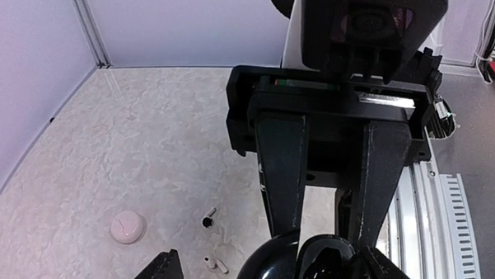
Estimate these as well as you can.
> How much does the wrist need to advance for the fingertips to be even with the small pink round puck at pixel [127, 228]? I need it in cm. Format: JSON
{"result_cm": 19.1}
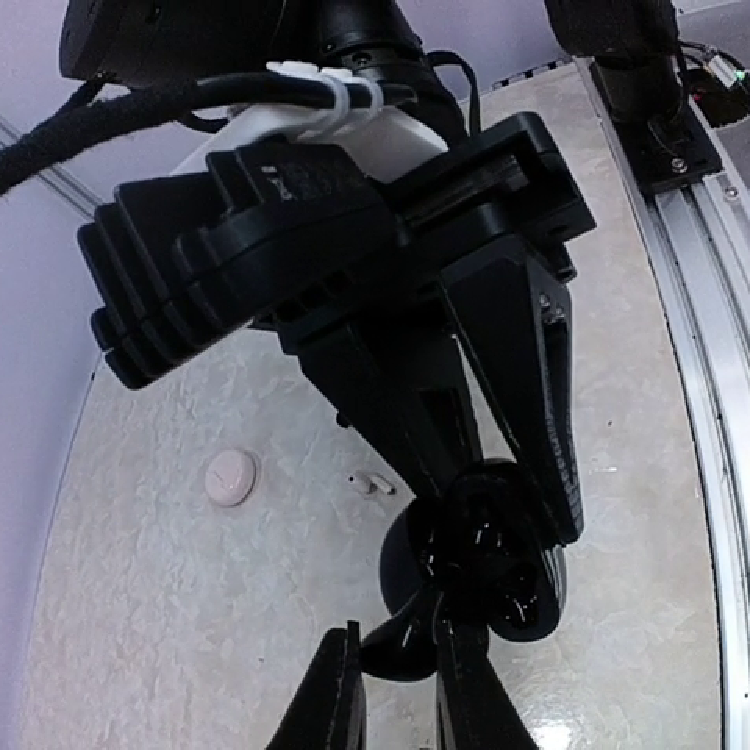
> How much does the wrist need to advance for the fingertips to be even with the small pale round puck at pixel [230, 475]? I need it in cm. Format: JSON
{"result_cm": 29.4}
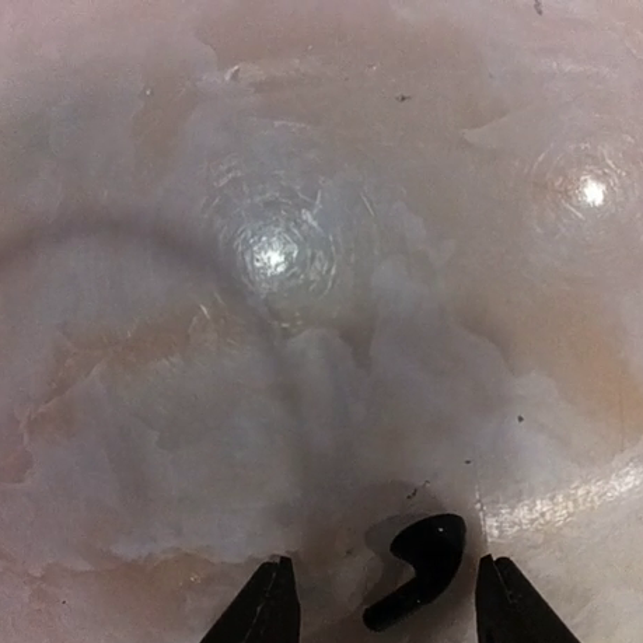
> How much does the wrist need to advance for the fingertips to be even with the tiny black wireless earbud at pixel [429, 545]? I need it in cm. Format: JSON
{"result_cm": 0.7}
